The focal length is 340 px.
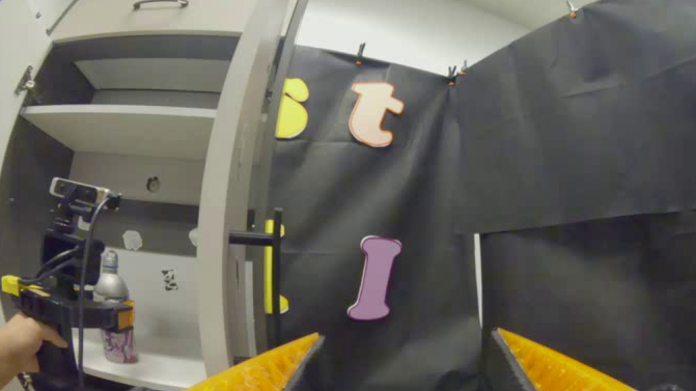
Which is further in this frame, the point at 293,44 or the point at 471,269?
the point at 471,269

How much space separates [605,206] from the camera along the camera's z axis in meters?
0.588

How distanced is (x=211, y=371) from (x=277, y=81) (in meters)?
0.447

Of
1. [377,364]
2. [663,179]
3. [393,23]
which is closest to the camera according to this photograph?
[663,179]

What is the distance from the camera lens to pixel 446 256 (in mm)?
1112

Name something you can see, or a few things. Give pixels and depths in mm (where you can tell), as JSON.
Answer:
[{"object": "dark bar handle", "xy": [256, 240], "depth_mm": 213}, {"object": "bottle", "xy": [109, 288]}]

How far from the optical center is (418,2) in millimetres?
1722

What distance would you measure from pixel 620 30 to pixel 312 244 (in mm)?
1157

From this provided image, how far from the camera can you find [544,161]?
791mm

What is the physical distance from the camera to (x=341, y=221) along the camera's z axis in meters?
1.069

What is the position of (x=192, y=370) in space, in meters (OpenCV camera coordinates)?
(-0.306, 0.358, 0.484)

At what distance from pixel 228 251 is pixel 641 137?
31.56 inches

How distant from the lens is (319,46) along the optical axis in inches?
49.86

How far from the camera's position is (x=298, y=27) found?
0.511m

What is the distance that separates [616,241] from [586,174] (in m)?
0.204

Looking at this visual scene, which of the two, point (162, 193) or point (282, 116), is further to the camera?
point (282, 116)

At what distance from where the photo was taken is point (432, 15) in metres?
1.719

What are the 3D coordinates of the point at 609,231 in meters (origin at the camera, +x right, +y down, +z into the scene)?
(0.630, 0.098, 0.616)
